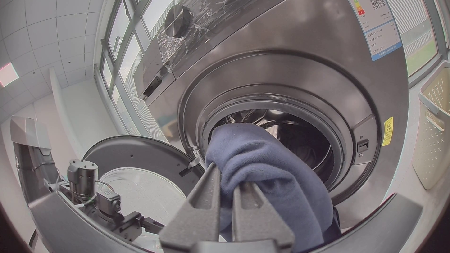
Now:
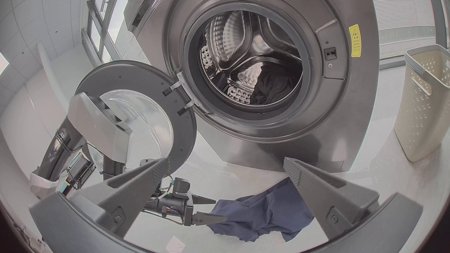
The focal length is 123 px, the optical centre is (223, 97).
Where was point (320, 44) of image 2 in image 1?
[354, 138]
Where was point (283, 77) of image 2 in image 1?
[305, 147]
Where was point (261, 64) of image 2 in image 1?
[279, 126]
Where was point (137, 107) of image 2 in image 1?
[153, 190]
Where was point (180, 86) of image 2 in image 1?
[198, 164]
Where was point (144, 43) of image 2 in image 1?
[157, 114]
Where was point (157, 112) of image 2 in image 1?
[174, 192]
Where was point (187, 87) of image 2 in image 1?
[205, 164]
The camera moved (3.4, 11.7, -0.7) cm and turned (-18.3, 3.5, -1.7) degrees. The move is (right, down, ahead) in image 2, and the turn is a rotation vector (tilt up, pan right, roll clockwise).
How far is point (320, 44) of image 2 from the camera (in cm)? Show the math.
In image 1: (354, 138)
Lens distortion: too large to triangulate
Estimated depth ≈ 16.8 cm
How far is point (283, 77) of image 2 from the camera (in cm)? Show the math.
In image 1: (305, 147)
Lens distortion: too large to triangulate
Estimated depth ≈ 37.9 cm
